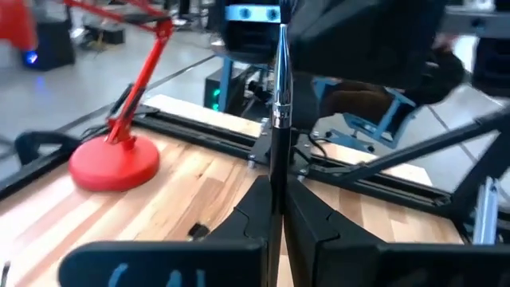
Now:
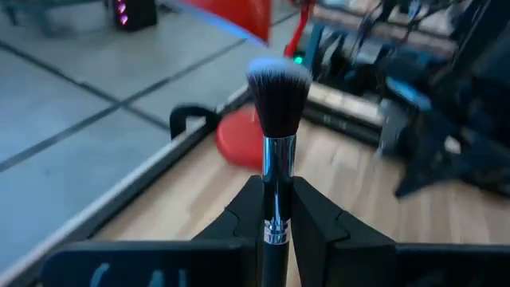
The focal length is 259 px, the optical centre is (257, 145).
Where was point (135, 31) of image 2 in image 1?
[47, 70]
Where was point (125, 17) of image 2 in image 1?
[34, 56]
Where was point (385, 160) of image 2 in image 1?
[256, 171]
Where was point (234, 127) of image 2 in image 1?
[93, 151]
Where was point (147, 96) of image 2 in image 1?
hidden
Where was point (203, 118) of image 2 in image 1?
[60, 145]
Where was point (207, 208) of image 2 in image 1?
[36, 237]
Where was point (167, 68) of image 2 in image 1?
[84, 106]
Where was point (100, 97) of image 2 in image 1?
out of view
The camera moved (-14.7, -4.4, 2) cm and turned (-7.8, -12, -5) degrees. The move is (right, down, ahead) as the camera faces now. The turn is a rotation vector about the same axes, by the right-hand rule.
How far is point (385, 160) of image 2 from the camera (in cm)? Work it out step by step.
Match in image 1: (256, 171)
Lens distortion: small
With the camera's turn undone = (256, 171) rotated by (7.8, 12, 5) degrees = (310, 138)
Shift in x = 310 − 385 = -75 px
Pixels from centre = 310 − 257 = 53 px
Depth = (focal length × move right − pixels from centre × move ahead) / shift = (259 × (-14.7) − 53 × 2) / (-75) = (-3807.3 − 106) / (-75) = -3913.3 / (-75) = 52.2 cm
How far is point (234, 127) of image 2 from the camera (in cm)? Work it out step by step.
Match in image 1: (93, 151)
Lens distortion: small
With the camera's turn undone = (93, 151) rotated by (7.8, 12, 5) degrees = (161, 106)
Shift in x = 161 − 234 = -73 px
Pixels from centre = 161 − 257 = -96 px
Depth = (focal length × move right − pixels from centre × move ahead) / shift = (259 × (-14.7) − (-96) × 2) / (-73) = (-3807.3 − (-192)) / (-73) = -3615.3 / (-73) = 49.5 cm
